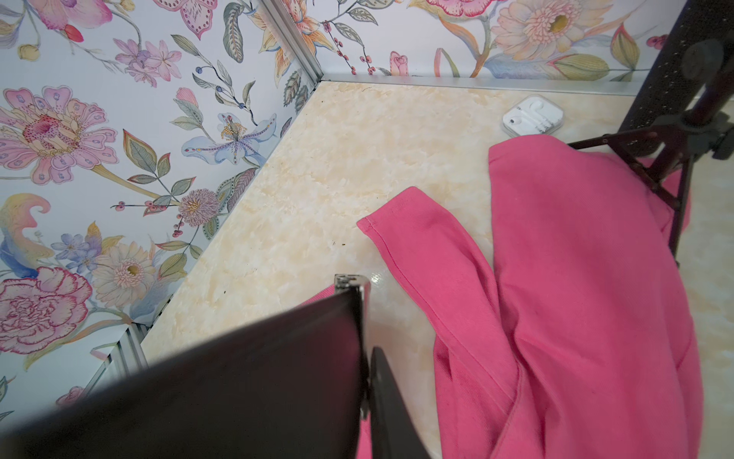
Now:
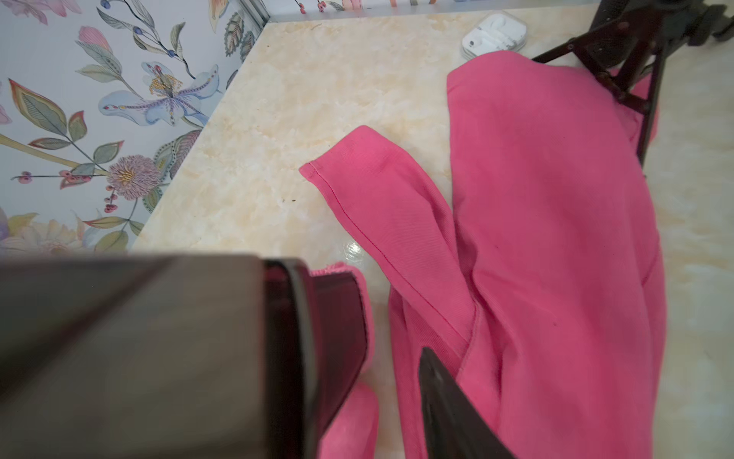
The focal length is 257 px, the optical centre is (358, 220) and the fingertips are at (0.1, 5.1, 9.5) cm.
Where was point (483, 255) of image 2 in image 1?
[523, 319]
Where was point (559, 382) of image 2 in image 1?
[600, 448]
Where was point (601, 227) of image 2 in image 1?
[635, 307]
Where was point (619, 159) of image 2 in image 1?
[651, 246]
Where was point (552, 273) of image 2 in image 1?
[590, 344]
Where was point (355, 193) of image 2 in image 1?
[405, 248]
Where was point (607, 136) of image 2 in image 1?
[640, 225]
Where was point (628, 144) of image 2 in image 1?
[660, 234]
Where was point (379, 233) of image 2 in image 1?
[428, 288]
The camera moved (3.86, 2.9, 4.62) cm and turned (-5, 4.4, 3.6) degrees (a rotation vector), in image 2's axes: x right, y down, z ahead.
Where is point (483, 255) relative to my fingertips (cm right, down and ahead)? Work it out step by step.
In image 1: (523, 319)
Lens distortion: small, but non-square pixels can throw off triangulation
Estimated depth ≈ 22.4 cm
Right of the camera ≈ 10.9 cm
Down from the camera ≈ 2.9 cm
Offset = (right, down, depth) − fingertips = (10.9, 2.9, 22.4) − (0.1, 5.1, 9.5) = (10.8, -2.2, 12.9) cm
Between the fingers? no
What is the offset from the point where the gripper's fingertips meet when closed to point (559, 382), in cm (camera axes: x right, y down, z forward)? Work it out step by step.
In image 1: (600, 448)
Lens distortion: small
Corrected for the turn = (600, 448) rotated by (5, -4.4, -3.6) degrees = (563, 385)
Shift in x = 563 − 559 = 4 px, too small to triangulate
Estimated depth ≈ 17.4 cm
Right of the camera ≈ 13.7 cm
Down from the camera ≈ 10.3 cm
Offset = (right, down, depth) − fingertips = (13.7, 10.3, 17.4) − (0.1, 5.1, 9.5) = (13.6, 5.2, 7.9) cm
Between the fingers? no
